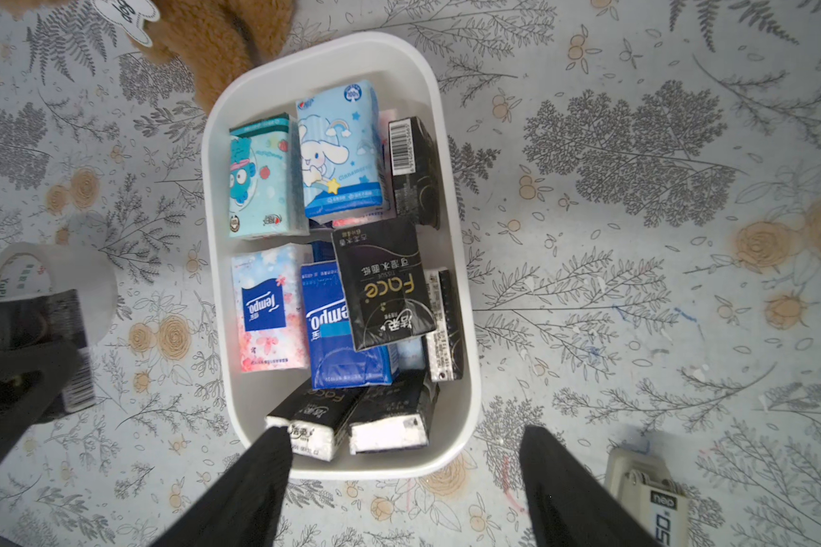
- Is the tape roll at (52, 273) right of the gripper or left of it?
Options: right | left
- left
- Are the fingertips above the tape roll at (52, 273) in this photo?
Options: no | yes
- no
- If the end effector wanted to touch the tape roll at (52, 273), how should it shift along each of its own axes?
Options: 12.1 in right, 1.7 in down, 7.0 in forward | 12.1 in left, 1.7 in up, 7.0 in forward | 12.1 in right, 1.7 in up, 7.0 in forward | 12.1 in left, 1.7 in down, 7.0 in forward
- 12.1 in left, 1.7 in down, 7.0 in forward
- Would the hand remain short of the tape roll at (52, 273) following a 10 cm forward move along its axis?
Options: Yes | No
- Yes
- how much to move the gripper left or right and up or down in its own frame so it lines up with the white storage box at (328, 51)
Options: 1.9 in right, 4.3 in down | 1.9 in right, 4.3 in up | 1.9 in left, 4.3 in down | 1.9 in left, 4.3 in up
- 1.9 in left, 4.3 in up
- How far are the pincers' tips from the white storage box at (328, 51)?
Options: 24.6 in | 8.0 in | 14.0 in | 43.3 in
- 8.0 in
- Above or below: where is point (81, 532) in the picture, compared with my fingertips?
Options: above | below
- below
